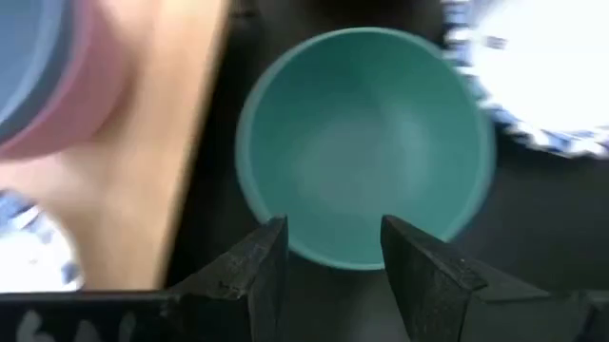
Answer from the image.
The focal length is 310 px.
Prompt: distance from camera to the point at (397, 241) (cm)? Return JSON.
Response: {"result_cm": 9.1}

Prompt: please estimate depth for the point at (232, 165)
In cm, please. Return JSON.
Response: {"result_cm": 27.2}

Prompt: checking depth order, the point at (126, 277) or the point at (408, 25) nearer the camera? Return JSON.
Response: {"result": "point at (126, 277)"}

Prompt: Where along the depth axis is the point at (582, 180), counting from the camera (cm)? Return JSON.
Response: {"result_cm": 23.4}

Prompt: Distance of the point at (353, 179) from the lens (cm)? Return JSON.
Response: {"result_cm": 24.7}

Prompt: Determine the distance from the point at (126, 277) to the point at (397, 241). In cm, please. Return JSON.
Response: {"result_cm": 21.5}

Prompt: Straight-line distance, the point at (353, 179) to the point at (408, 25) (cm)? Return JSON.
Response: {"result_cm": 14.6}

